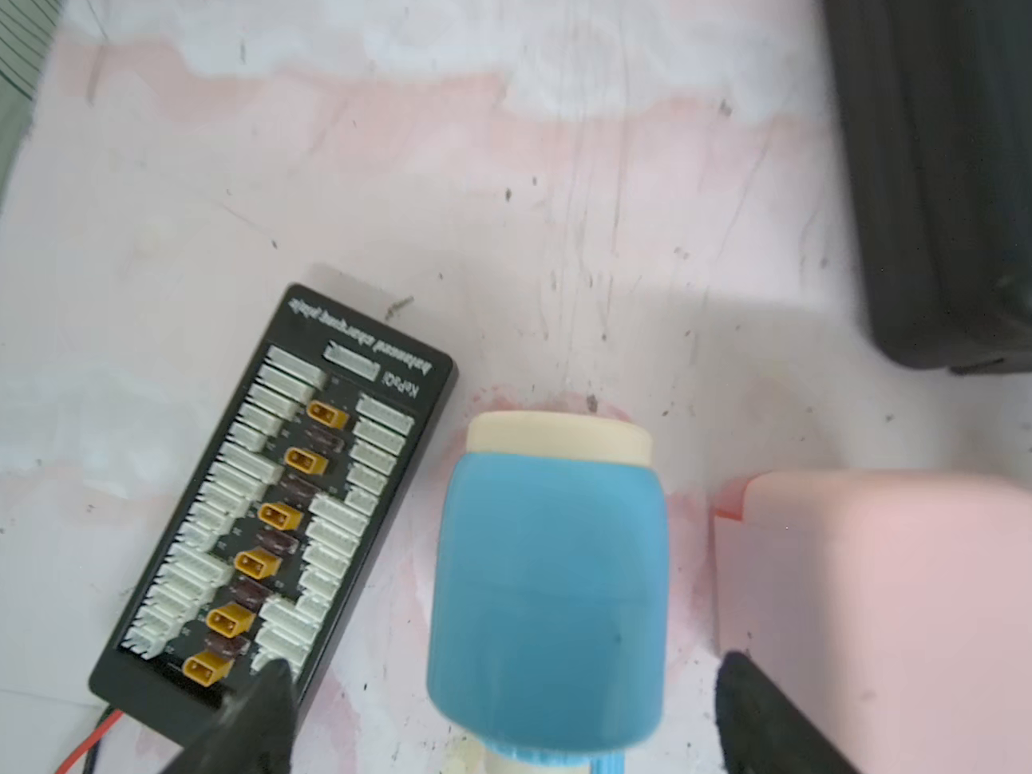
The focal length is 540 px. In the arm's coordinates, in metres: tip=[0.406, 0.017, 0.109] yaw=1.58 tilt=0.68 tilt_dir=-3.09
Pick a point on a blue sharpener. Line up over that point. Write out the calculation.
Blue sharpener: pixel (547, 596)
Where the gripper would land: (509, 663)
Error right in the picture ≈ 0.008 m
Error up in the picture ≈ 0.012 m
Picture right, in the arm's axes = (cos(yaw), sin(yaw)) = (cos(1.58), sin(1.58)) = (-0.009, 1.000)
Picture up, in the arm's axes = (-sin(yaw), cos(yaw)) = (-1.000, -0.009)
Move = error right × picture right + error up × picture up = 0.008 × (-0.009, 1.000) + 0.012 × (-1.000, -0.009) = (-0.012, 0.008) m
New position = tip + move = (0.406, 0.017) + (-0.012, 0.008) = (0.394, 0.025) m
Length of the move = √((-0.012)² + 0.008²) = 0.014 m
Lined up to begin with (within 0.02 m)? 0.014 < 0.02, so yes
